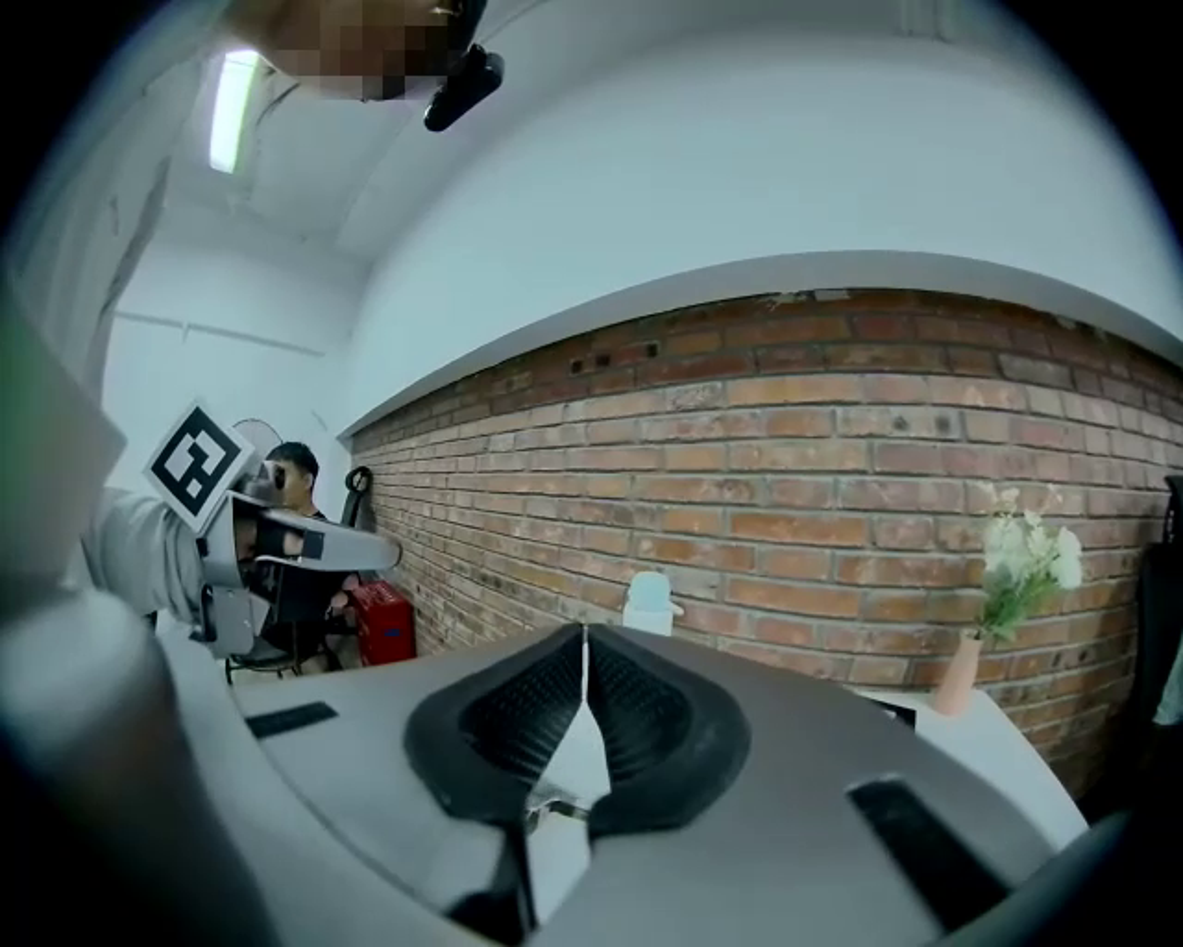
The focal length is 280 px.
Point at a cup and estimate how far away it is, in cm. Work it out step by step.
Position in the image: (649, 603)
Endpoints: (625, 597), (680, 607)
Size in pixels = √((680 − 625)² + (607 − 597)²) = 56 px
Physical size ≈ 9.1 cm
Depth = focal length × physical size ÷ size in pixels = 280 × 9.1 ÷ 56 = 45.5 cm
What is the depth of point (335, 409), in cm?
177.6
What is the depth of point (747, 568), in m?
0.425
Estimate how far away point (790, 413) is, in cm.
40.7
